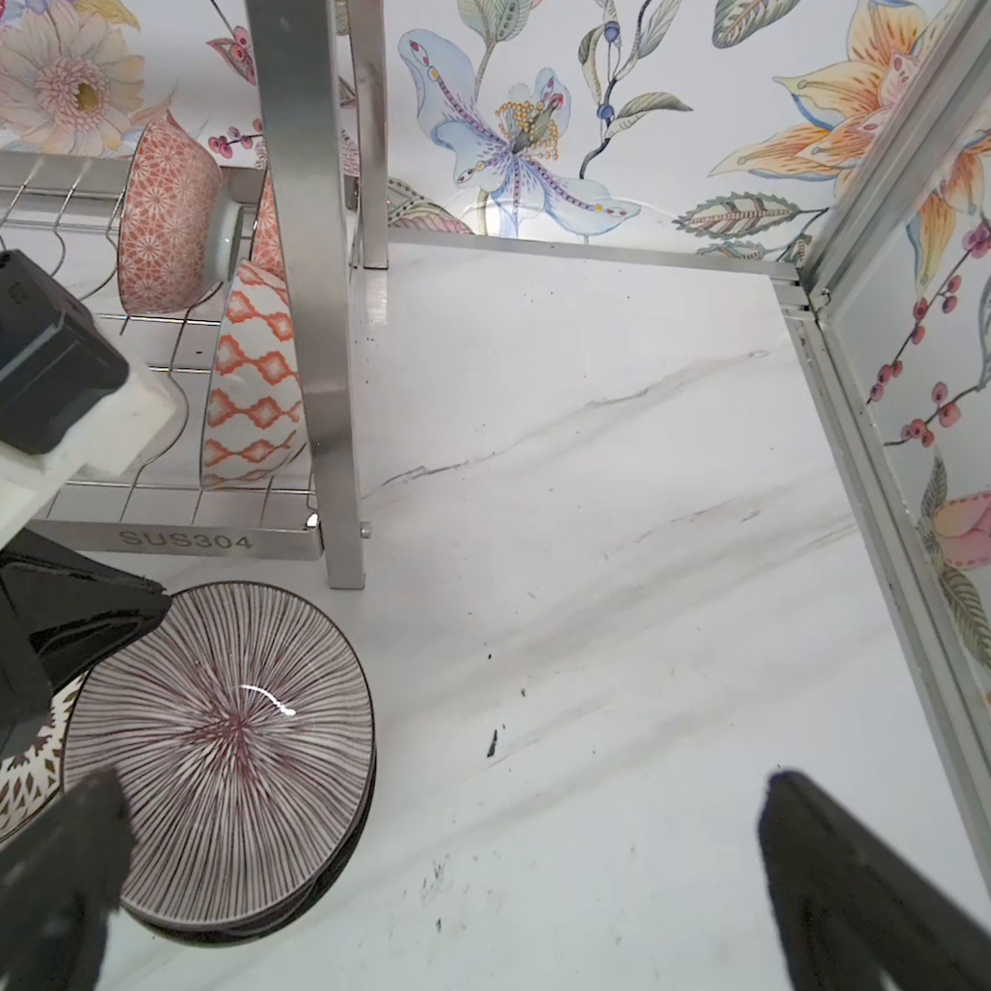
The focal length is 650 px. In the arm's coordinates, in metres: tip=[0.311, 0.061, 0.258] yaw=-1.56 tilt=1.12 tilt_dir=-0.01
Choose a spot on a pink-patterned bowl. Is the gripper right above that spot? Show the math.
Pink-patterned bowl: pixel (254, 434)
Going straight down, the gripper lands at: (403, 914)
Error right in the picture ≈ -0.078 m
Error up in the picture ≈ 0.172 m
Picture right, in the arm's axes = (cos(yaw), sin(yaw)) = (cos(-1.56), sin(-1.56)) = (0.011, -1.000)
Picture up, in the arm's axes = (-sin(yaw), cos(yaw)) = (1.000, 0.011)
Move = error right · picture right + error up · picture up = -0.078 · (0.011, -1.000) + 0.172 · (1.000, 0.011) = (0.171, 0.080) m
New position = tip + move = (0.311, 0.061) + (0.171, 0.080) = (0.482, 0.141) m
Distance to move = √(0.171² + 0.080²) = 0.189 m
Lined up (within 0.02 m)? 0.189 ≥ 0.02, so no
